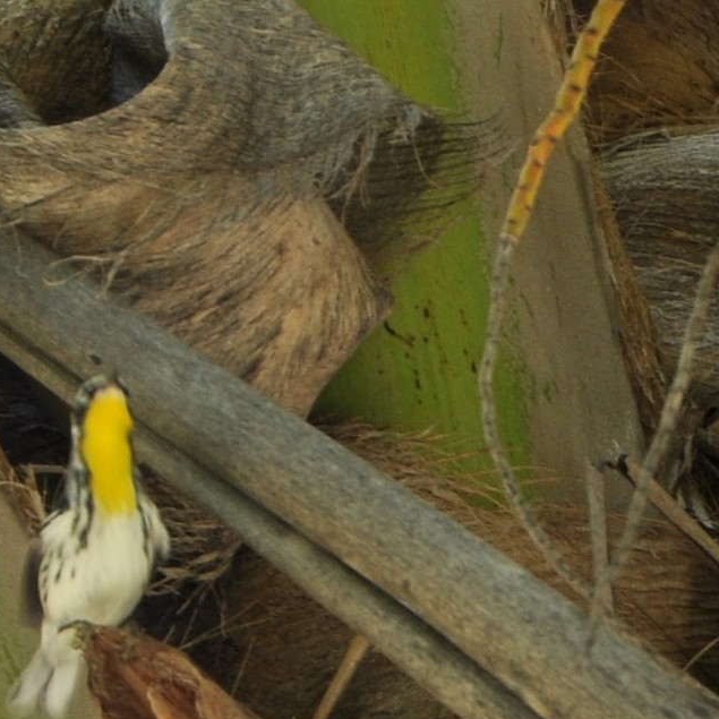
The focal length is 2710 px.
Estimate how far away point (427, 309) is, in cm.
100.6
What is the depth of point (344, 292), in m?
0.943
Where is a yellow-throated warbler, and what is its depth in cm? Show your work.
Pixel: (88, 548)
Edges: (51, 716), (121, 385)
Size in the image = √((121 − 51)² + (716 − 385)²) = 338 px
True size ≈ 11.1 cm
Distance from the camera = focal length × true size / size in the image = 2710 × 11.1 / 338 = 89.0 cm
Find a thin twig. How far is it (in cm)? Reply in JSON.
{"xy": [334, 688], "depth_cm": 93.0}
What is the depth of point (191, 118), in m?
0.929
